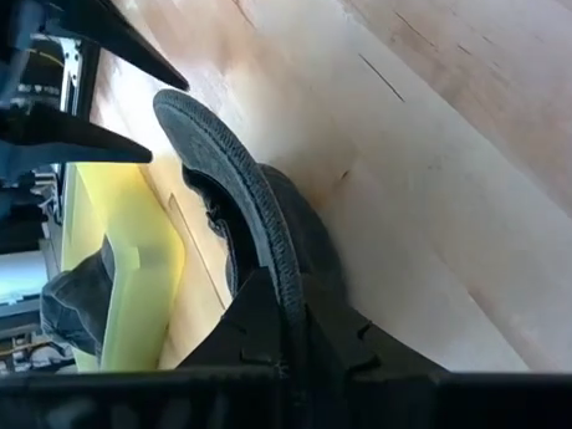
estimated 3D distance, the point at (118, 408) to the point at (352, 300) (m) = 0.185
estimated 3D distance, the point at (454, 14) to the point at (122, 246) (m) = 0.285
estimated 3D distance, the point at (544, 151) to the point at (321, 170) (m) = 0.105
closest between the point at (560, 260) and the point at (118, 408) = point at (118, 408)
the point at (122, 246)-the point at (352, 300) closer to camera = point at (352, 300)
